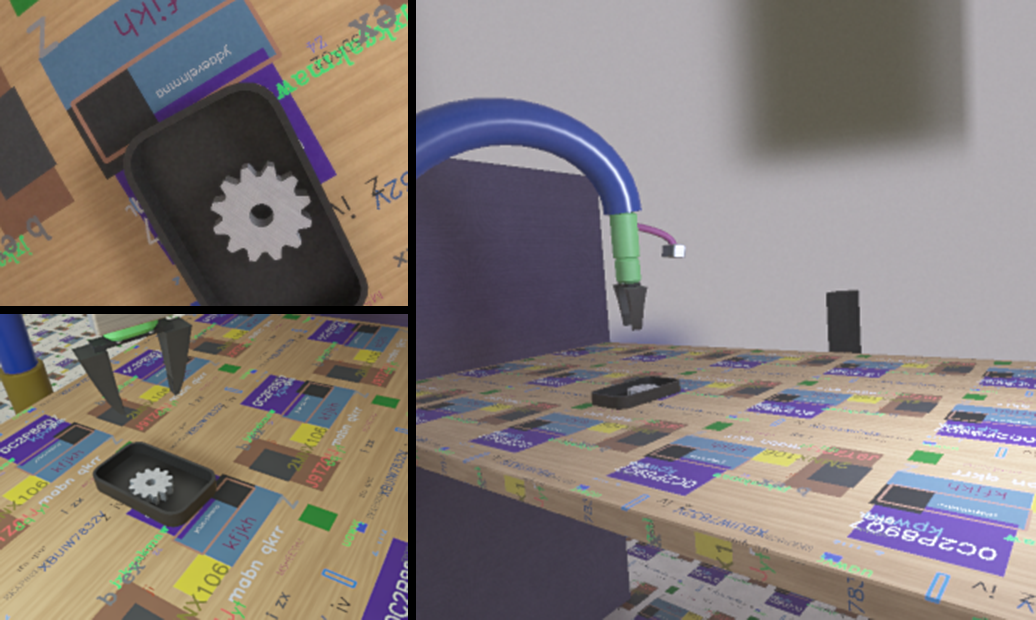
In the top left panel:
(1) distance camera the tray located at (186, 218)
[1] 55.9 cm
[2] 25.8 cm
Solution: [2] 25.8 cm
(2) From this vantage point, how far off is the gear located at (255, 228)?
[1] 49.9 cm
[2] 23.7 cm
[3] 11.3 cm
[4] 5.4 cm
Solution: [2] 23.7 cm
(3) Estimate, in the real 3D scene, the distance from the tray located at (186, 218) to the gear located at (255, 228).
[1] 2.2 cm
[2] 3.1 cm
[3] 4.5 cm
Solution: [3] 4.5 cm
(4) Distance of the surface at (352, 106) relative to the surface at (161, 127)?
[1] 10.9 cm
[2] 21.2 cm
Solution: [1] 10.9 cm
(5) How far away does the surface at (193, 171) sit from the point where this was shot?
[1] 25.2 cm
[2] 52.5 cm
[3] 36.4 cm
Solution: [1] 25.2 cm
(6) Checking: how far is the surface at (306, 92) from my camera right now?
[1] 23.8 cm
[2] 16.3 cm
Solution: [1] 23.8 cm
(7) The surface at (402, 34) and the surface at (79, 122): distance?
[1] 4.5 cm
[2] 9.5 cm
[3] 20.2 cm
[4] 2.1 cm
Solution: [3] 20.2 cm
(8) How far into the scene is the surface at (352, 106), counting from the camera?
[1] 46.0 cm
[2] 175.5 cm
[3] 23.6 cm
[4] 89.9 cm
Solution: [3] 23.6 cm
